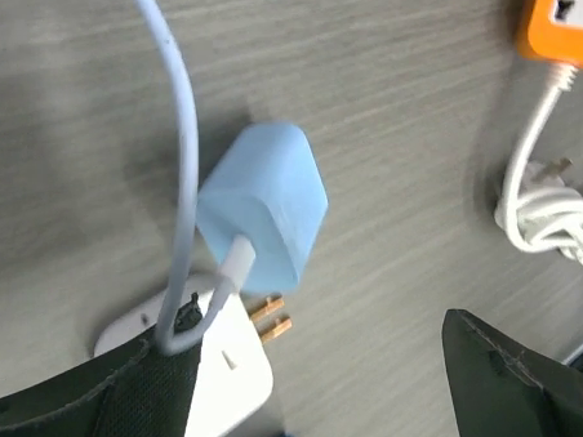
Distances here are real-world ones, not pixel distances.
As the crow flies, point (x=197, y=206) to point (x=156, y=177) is 2.4 centimeters.
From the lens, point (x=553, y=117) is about 30.9 centimeters away.
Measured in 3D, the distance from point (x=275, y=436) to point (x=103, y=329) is 11.4 centimeters.
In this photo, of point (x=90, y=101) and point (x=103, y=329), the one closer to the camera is point (x=90, y=101).
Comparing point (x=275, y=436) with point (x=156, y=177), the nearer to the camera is point (x=156, y=177).
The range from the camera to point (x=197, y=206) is 16.2 centimeters.
